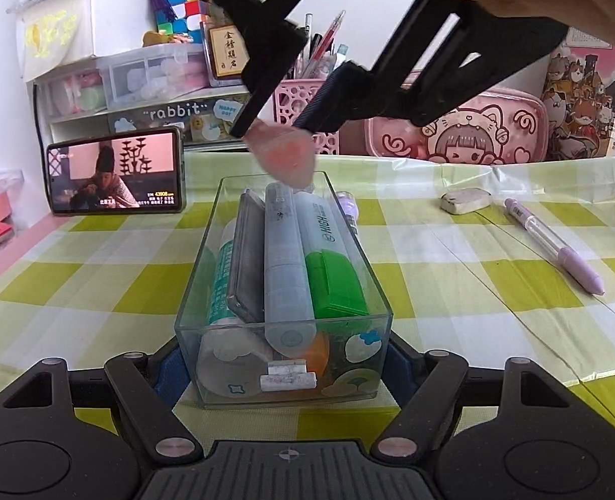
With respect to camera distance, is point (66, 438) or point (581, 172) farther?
point (581, 172)

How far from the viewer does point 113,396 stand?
0.079 meters

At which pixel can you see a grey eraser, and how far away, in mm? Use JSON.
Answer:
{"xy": [465, 200], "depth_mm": 293}

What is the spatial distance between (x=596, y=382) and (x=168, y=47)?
0.371 m

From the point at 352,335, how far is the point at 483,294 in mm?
118

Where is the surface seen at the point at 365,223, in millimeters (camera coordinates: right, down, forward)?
(44, -20, 282)

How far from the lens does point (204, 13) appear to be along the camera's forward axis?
350 mm

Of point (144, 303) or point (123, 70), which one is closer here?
point (144, 303)

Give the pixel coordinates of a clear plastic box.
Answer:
(284, 291)

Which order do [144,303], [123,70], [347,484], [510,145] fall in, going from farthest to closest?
[510,145] > [123,70] > [144,303] > [347,484]

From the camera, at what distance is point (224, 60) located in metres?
0.358

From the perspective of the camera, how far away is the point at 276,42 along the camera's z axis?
0.391 ft

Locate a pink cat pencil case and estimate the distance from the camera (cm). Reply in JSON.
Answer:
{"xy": [461, 131], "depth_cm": 36.2}

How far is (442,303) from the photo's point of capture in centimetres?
19.2

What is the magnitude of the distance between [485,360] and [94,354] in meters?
0.188

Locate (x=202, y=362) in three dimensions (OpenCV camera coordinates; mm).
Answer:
(-34, 37, 116)

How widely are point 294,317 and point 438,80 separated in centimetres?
9.9

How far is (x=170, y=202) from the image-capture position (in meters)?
0.313

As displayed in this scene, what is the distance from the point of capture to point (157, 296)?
0.208 metres

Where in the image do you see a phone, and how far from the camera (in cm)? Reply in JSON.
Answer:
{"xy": [116, 171], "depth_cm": 31.0}

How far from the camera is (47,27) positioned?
8.94 inches

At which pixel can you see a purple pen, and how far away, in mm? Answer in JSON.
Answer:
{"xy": [553, 243], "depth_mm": 228}

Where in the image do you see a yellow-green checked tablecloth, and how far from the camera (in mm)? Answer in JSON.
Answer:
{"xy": [465, 272], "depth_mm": 218}
